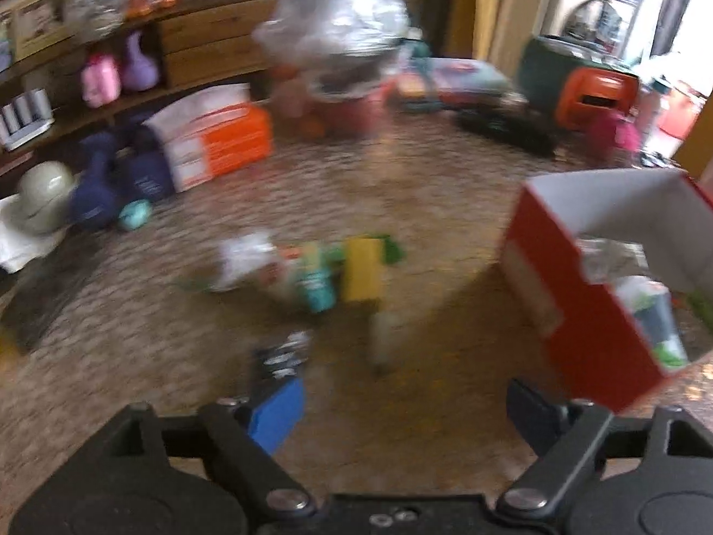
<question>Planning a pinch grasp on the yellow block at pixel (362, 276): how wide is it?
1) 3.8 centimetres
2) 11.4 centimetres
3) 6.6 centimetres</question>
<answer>1)</answer>
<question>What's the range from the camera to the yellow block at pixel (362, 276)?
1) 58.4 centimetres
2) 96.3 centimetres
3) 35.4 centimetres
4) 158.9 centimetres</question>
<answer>3)</answer>
